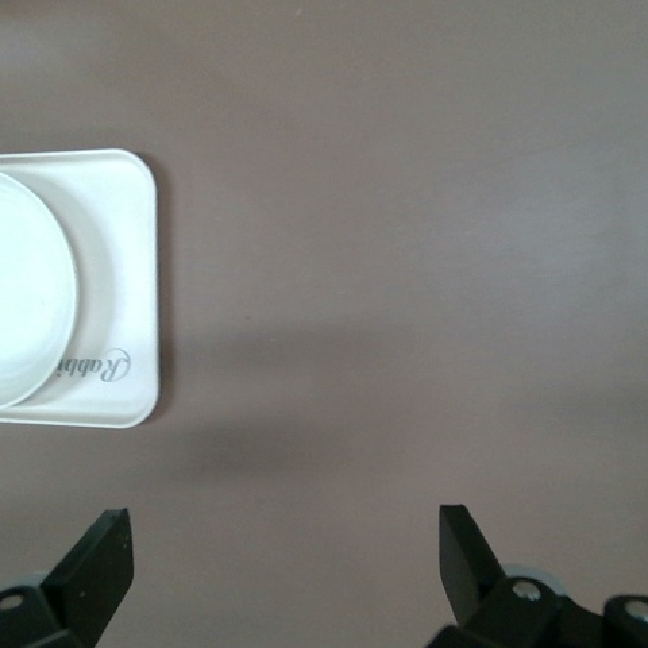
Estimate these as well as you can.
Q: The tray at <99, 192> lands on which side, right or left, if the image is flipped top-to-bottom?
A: left
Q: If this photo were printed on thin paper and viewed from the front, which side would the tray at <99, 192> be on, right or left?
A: left
